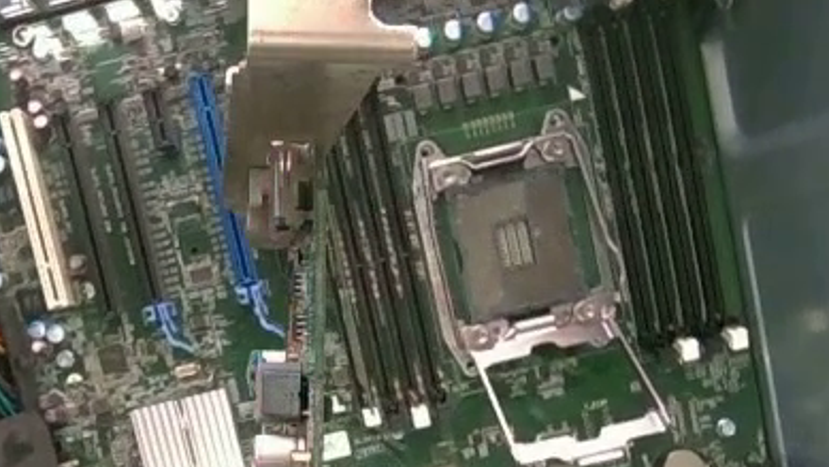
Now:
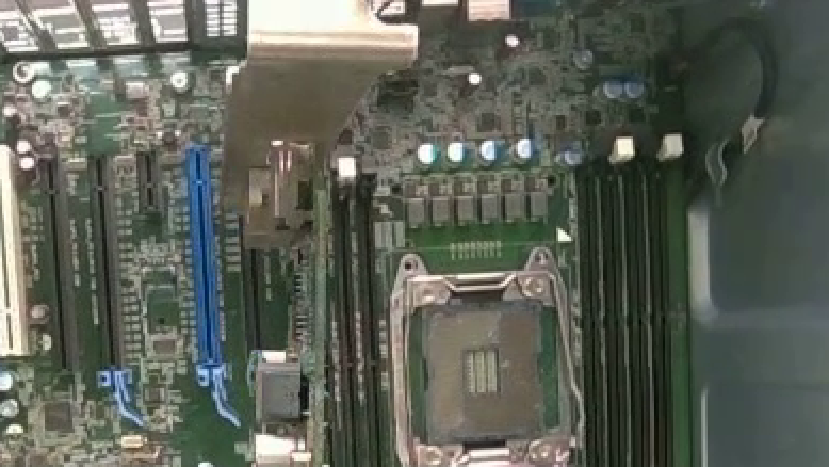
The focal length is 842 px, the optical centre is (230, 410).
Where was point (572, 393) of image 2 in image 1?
[609, 249]
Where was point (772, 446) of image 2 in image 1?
[820, 260]
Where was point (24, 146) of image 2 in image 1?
[35, 105]
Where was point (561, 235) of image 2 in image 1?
[573, 93]
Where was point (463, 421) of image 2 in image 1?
[503, 295]
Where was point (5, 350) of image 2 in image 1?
[52, 303]
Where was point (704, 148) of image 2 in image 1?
out of view
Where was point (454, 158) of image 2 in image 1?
[453, 37]
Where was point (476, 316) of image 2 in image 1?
[500, 190]
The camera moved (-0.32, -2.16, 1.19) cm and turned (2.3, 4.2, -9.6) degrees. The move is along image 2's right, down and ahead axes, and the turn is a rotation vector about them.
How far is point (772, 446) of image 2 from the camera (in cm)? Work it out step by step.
Match in image 1: (820, 260)
Lens distortion: too large to triangulate
Estimated depth ≈ 31.2 cm
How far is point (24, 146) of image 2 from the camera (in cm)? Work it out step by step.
Match in image 1: (35, 105)
Lens distortion: small
Corrected for the turn = (35, 105) rotated by (-2.3, -4.2, 9.6) degrees = (24, 104)
Parallax in y = 104 - 146 = -42 px
Pixels from centre = 104 - 410 = -306 px
Depth = (focal length · move down - pixels from centre · move ahead) / parallax = (842 · (-2.16) - (-306) · 1.19) / (-42) = (-1818.72 - (-364.14)) / (-42) = -1454.58 / (-42) = 34.6 cm
